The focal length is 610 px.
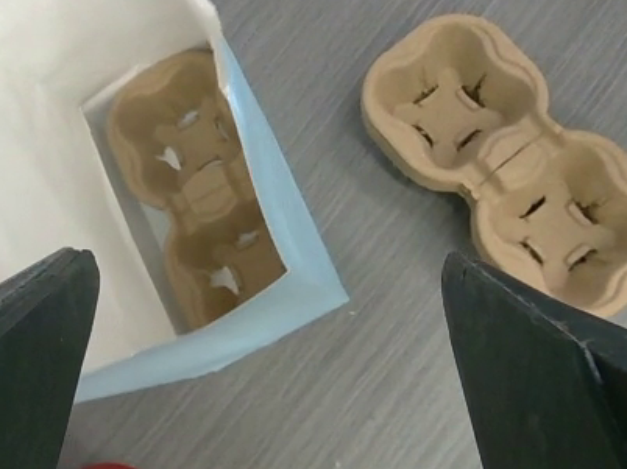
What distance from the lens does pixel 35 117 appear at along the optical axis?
36.0cm

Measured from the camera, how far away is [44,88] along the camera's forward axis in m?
0.379

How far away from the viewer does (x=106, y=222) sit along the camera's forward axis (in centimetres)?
41.0

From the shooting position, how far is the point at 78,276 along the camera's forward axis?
13.3 centimetres

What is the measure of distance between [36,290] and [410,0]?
0.435 meters

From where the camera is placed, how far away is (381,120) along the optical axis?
0.398m

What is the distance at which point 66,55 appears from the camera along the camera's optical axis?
0.371 metres

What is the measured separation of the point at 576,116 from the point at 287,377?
28.3cm

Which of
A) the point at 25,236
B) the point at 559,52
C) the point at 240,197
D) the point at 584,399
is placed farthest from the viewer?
the point at 559,52

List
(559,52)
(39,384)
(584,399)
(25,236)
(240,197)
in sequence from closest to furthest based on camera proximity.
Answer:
(584,399), (39,384), (25,236), (240,197), (559,52)

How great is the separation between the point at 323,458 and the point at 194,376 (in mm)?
106

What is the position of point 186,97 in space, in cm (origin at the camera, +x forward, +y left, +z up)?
(46.5, 9.9, 10.7)

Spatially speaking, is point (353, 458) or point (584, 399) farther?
point (353, 458)

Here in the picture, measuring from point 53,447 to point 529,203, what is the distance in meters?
0.359

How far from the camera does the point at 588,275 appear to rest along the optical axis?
39.3 cm

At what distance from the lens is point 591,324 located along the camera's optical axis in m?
0.100

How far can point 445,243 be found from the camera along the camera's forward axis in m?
0.447

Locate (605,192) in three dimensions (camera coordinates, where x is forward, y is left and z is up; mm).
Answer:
(391, -183, 27)

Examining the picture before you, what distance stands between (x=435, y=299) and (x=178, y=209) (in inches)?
7.63

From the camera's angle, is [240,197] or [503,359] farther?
[240,197]

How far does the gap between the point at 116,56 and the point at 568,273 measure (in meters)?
0.336

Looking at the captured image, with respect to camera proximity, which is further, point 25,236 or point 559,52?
point 559,52

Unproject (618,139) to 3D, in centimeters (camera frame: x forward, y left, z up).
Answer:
(44.4, -21.8, 6.9)
